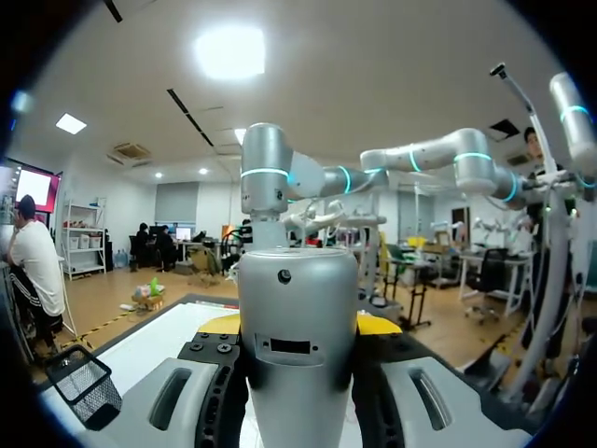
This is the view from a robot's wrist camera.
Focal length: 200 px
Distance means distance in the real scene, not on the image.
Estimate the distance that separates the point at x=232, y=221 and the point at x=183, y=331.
Looks like 473.8 centimetres.

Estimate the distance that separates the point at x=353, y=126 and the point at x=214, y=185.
Looks like 382.8 centimetres.

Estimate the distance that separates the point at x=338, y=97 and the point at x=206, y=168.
Looks like 344.5 centimetres.

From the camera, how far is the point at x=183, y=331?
Somewhere near 35.2 centimetres.

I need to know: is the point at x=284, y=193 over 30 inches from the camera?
nope

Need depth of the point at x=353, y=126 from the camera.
Approximately 261.9 centimetres.

